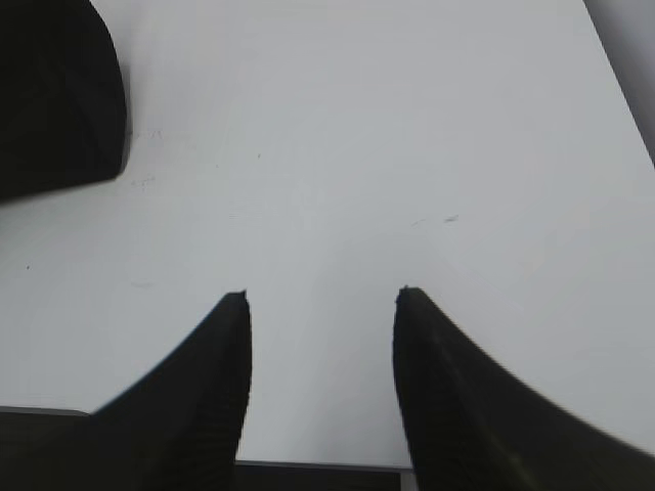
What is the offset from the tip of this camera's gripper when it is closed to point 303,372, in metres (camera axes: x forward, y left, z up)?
(0.207, 0.016, -0.070)

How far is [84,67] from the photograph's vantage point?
0.369 metres

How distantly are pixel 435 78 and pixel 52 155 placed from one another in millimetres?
330

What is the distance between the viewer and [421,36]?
500 millimetres

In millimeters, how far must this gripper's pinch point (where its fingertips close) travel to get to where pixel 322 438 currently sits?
214

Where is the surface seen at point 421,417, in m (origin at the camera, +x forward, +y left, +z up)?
(0.099, -0.018, -0.037)

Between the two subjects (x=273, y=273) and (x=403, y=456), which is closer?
(x=403, y=456)

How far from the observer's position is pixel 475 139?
430 millimetres

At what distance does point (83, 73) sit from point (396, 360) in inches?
13.58

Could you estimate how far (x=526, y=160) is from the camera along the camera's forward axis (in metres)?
0.418

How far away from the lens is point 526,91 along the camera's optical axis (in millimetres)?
459

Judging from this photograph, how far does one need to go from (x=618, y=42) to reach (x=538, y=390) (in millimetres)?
372

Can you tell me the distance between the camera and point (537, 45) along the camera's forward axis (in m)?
0.492

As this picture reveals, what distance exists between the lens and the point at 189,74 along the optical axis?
1.555ft

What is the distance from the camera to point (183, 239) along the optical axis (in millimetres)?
381

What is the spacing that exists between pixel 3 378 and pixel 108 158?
0.170m

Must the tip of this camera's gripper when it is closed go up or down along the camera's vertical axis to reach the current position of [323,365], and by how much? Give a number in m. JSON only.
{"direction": "down", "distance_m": 0.066}

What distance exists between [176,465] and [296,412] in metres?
0.270

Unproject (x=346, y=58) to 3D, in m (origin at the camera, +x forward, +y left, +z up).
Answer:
(0.484, -0.016, 0.161)

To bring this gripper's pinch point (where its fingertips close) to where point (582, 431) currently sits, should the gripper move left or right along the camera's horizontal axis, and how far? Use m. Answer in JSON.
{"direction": "right", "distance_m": 0.035}

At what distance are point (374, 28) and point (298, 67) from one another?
0.093 m

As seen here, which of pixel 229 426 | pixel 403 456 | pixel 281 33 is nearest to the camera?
pixel 229 426

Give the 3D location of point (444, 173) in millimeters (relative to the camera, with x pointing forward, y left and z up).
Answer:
(411, -94, 44)

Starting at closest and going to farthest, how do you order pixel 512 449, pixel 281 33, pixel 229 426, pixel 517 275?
pixel 512 449 → pixel 229 426 → pixel 517 275 → pixel 281 33

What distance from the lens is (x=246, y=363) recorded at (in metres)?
0.110

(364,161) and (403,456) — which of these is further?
(364,161)

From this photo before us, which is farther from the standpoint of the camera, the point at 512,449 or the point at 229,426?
the point at 229,426
